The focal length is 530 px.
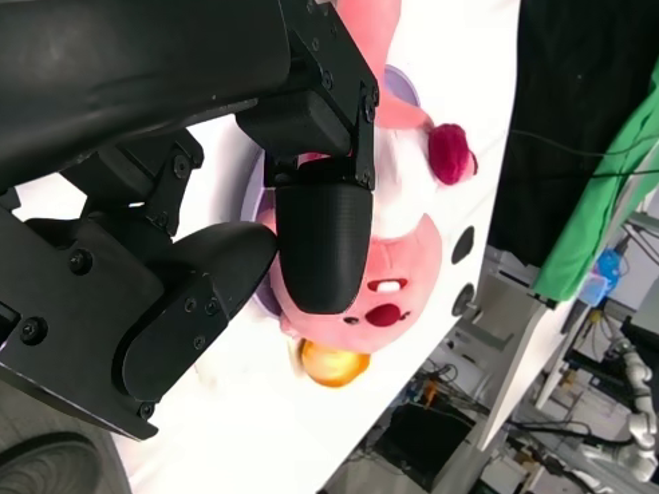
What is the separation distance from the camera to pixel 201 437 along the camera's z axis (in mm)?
439

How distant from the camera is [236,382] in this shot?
1.449 ft

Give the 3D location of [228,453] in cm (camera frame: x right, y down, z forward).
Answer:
(-9.3, 18.9, 49.0)

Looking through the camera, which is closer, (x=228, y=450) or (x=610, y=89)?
(x=228, y=450)

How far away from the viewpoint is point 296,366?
51.6cm

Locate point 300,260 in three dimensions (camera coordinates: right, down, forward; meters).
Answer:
(-0.008, 0.004, 0.145)

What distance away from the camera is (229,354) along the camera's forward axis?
0.41 m

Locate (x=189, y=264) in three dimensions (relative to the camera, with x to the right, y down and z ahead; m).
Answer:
(-0.029, 0.004, 0.110)

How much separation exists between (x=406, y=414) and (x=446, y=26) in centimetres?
257.2

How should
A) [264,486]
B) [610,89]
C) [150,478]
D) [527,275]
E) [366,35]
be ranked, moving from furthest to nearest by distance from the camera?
[527,275] > [610,89] > [264,486] > [150,478] > [366,35]

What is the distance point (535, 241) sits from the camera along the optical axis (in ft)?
3.49

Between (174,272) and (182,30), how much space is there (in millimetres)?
52

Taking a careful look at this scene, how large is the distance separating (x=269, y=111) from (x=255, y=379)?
1.235 ft

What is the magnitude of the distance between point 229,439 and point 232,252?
40.6 centimetres

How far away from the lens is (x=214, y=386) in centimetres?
41.9

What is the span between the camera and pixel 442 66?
1.539 ft

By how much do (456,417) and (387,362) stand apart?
219.4 centimetres

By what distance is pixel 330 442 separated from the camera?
0.69 m

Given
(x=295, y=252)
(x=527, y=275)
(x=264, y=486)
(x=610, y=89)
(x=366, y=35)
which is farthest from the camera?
(x=527, y=275)

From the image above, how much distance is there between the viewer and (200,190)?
1.012 ft

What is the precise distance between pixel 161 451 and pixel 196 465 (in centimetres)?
6.2

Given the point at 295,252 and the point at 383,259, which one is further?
the point at 383,259
